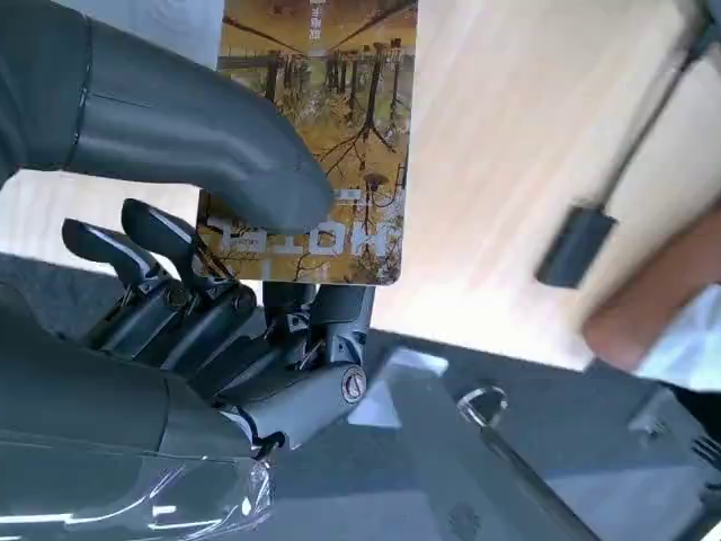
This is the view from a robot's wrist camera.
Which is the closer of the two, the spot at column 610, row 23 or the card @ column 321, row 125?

the card @ column 321, row 125

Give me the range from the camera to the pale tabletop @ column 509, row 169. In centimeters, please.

34.3 cm

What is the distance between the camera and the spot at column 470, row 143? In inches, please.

12.2 in

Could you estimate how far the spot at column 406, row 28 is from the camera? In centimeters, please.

12.6 cm

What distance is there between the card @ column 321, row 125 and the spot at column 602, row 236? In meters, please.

0.360 m

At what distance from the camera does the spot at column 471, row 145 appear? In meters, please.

0.313 m

